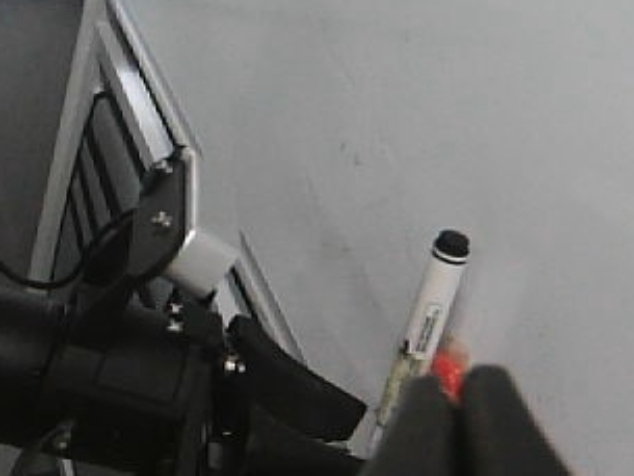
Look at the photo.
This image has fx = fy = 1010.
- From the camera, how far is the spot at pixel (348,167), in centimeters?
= 54
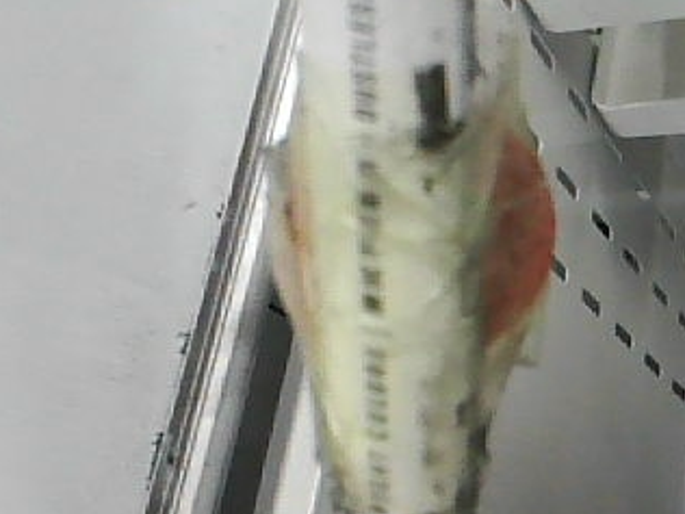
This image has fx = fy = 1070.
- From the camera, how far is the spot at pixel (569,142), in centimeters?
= 47
